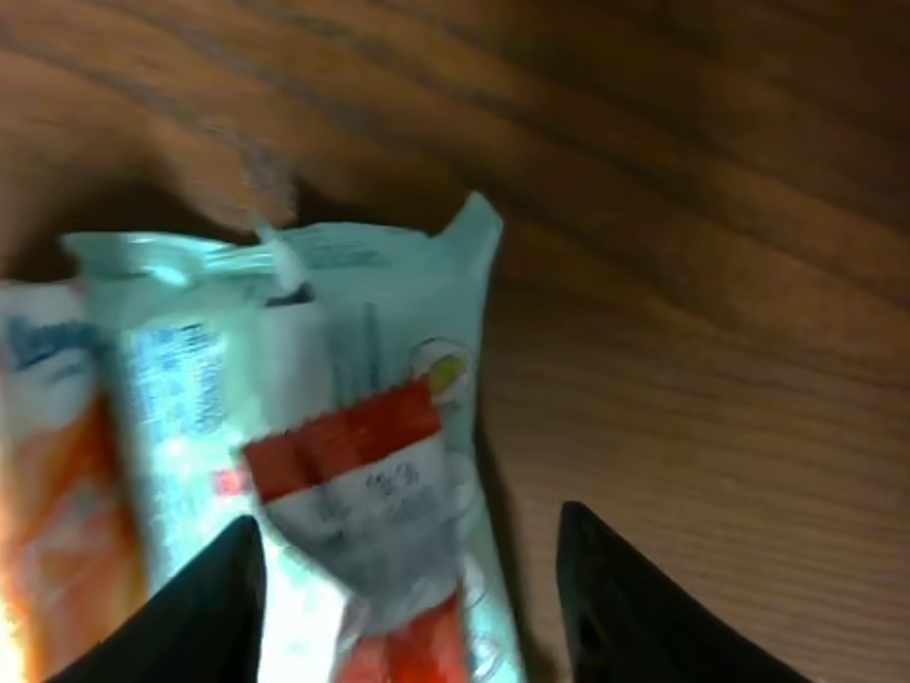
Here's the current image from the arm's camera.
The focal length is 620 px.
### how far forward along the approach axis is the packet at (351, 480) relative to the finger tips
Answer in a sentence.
Looking down the gripper's axis, the fingertips are behind the packet at (351, 480) by 0.7 centimeters.

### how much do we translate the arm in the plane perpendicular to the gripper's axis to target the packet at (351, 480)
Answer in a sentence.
Depth aside, aligning with the packet at (351, 480) needs a move of 0.7 centimeters to the left and 1.1 centimeters up.

